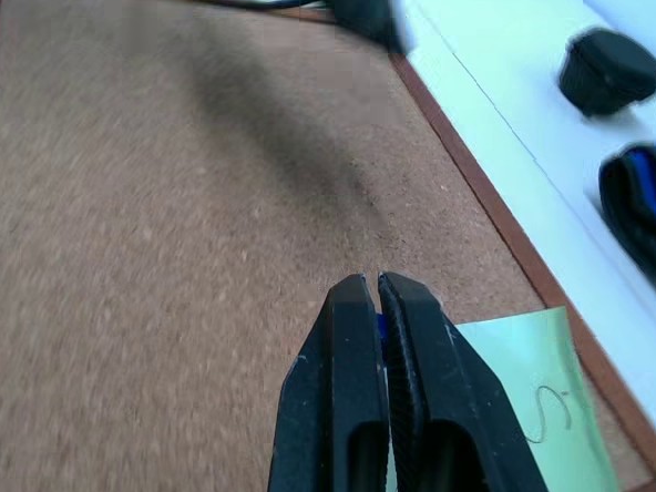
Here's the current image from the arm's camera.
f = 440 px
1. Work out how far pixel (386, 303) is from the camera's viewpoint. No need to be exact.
9 cm
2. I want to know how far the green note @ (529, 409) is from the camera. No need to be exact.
18 cm
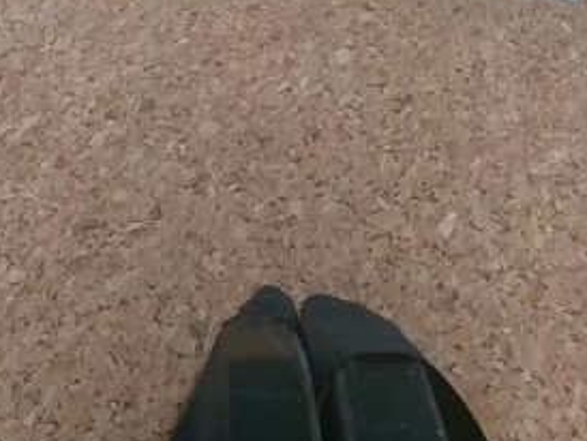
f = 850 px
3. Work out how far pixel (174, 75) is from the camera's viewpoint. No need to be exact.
13 cm
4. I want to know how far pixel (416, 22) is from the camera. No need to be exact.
15 cm
